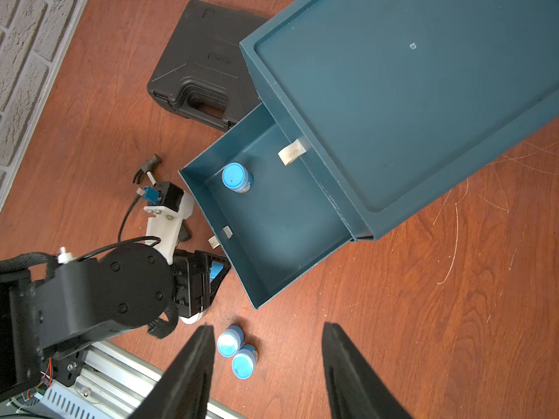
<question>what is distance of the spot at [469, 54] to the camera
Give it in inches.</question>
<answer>Its depth is about 7 in.</answer>
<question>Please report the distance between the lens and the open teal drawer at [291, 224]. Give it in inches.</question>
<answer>Roughly 13 in from the viewpoint.</answer>
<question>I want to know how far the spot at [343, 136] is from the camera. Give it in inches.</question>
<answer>7 in.</answer>
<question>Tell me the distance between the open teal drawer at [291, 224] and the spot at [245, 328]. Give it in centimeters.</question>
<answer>Somewhere around 18 cm.</answer>
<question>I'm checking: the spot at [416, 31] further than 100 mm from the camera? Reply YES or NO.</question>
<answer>YES</answer>
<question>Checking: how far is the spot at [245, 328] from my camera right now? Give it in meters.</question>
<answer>About 0.38 m.</answer>
